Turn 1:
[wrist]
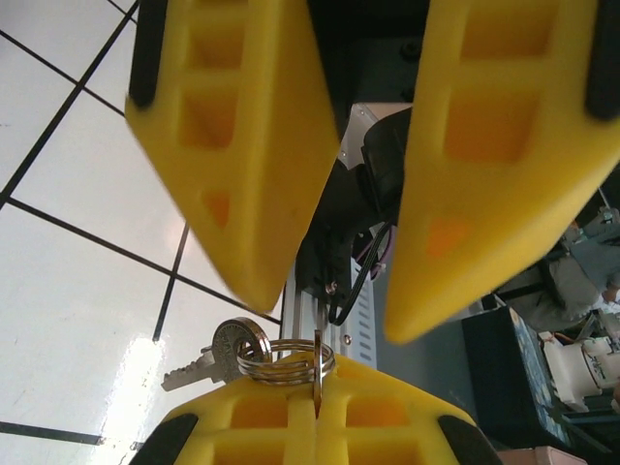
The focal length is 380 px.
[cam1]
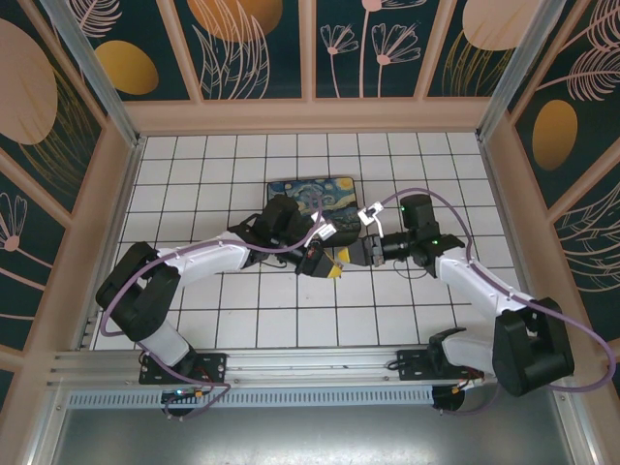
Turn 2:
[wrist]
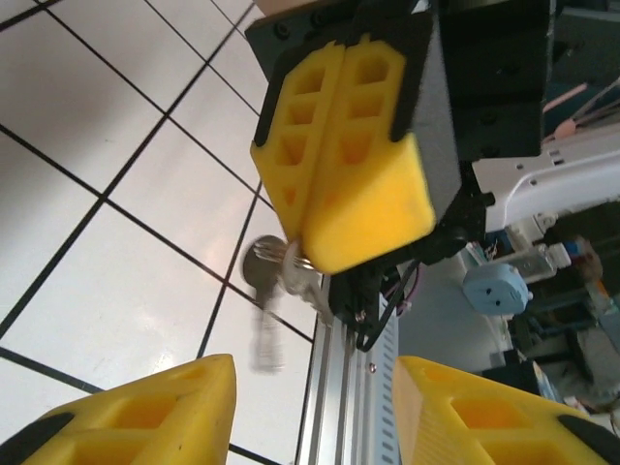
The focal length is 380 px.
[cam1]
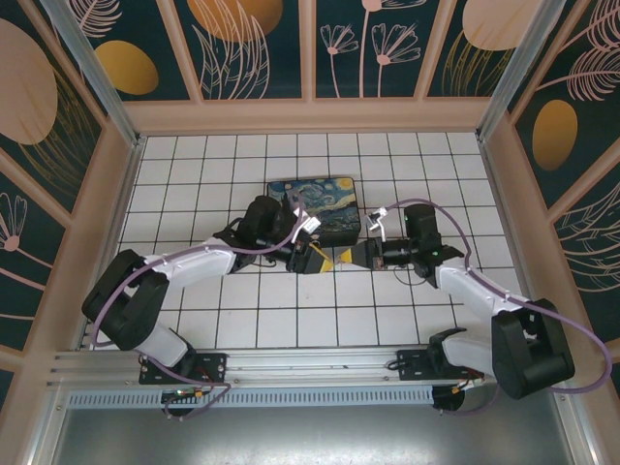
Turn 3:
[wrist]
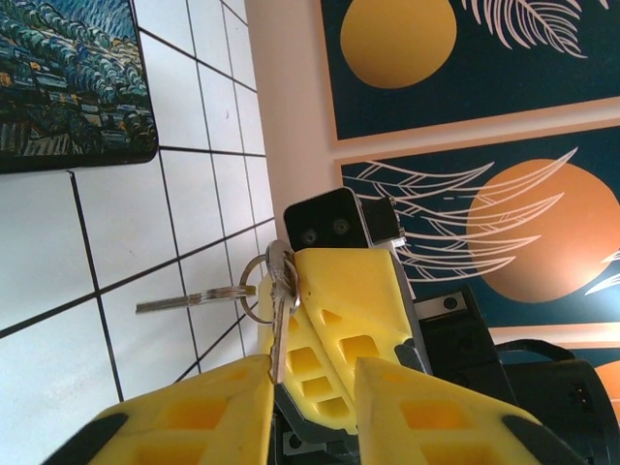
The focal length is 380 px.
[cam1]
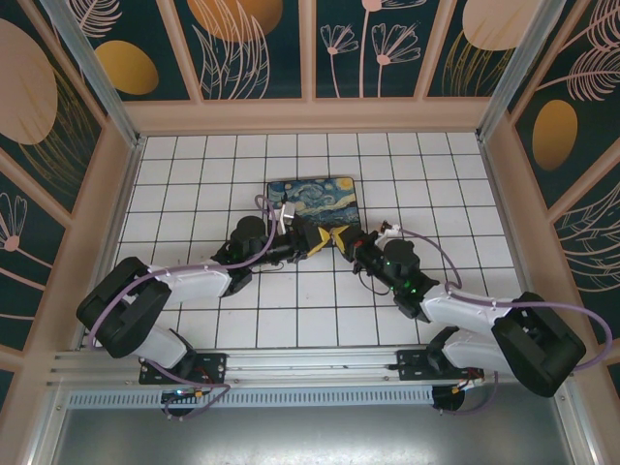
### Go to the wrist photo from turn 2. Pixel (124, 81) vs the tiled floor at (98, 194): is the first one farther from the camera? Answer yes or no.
yes

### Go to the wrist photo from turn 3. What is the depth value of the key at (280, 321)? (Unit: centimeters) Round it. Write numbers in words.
ten centimetres

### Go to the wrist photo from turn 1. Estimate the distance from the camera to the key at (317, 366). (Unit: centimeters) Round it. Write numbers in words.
seven centimetres

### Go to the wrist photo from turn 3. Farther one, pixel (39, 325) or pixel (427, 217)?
pixel (427, 217)

